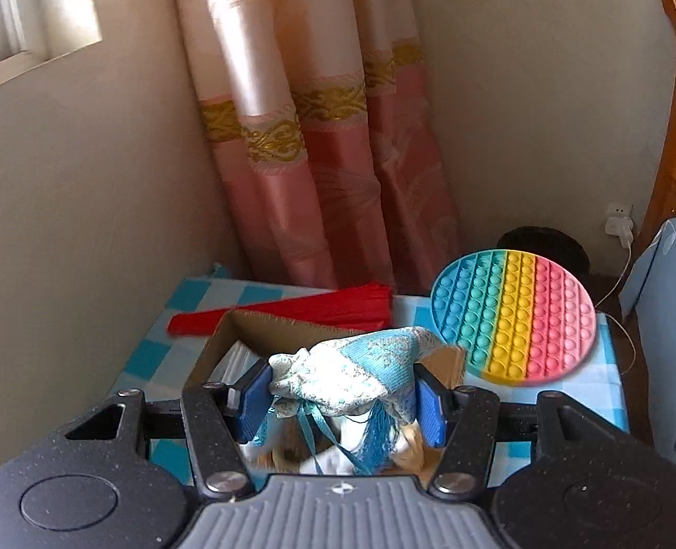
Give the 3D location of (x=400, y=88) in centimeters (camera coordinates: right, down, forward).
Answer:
(13.1, -39.3, 74.1)

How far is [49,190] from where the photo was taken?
1.005 feet

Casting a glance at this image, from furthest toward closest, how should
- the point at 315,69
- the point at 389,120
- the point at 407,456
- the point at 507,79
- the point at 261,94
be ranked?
the point at 507,79 > the point at 389,120 > the point at 315,69 > the point at 261,94 > the point at 407,456

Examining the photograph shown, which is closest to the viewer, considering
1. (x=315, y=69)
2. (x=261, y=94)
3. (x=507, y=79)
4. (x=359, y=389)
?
(x=359, y=389)

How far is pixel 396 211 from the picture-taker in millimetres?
724

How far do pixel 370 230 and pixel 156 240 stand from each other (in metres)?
0.334

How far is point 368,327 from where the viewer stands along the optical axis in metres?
0.400

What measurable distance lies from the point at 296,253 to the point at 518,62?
72.7 centimetres

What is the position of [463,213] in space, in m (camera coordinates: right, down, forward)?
(0.368, -0.181, 1.085)

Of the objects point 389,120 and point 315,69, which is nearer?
point 315,69

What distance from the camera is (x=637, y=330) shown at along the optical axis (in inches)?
31.32

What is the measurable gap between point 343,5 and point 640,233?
96.3cm

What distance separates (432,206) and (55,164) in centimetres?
83.7

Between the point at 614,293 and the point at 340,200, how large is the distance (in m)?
0.938

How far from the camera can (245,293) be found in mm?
493

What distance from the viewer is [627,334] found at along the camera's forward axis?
0.830m

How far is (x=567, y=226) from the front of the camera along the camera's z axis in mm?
1005

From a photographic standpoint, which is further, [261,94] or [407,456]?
[261,94]

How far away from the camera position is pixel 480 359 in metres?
0.359

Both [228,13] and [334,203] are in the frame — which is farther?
[334,203]

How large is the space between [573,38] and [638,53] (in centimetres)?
18.4

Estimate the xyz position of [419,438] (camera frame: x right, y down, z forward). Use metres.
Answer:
(0.061, 0.123, 0.268)

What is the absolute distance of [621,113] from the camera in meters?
0.734
